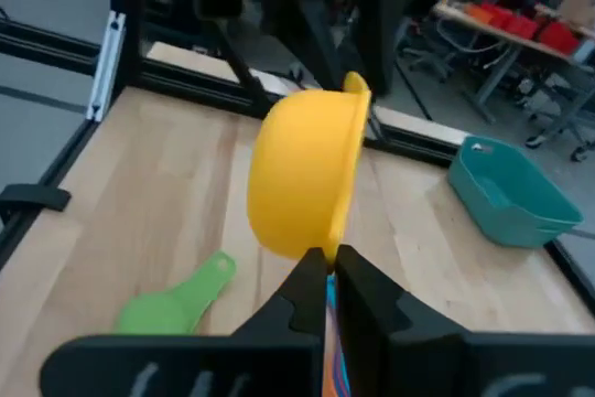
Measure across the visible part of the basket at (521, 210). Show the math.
Actual size ~ 19.9 cm
Opposite edges: (459, 149), (550, 240)
Size in the image = sqrt((550 - 459)**2 + (240 - 149)**2) = 129 px
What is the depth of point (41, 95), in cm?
172.0
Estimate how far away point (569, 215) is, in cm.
54.3
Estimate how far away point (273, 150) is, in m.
0.112
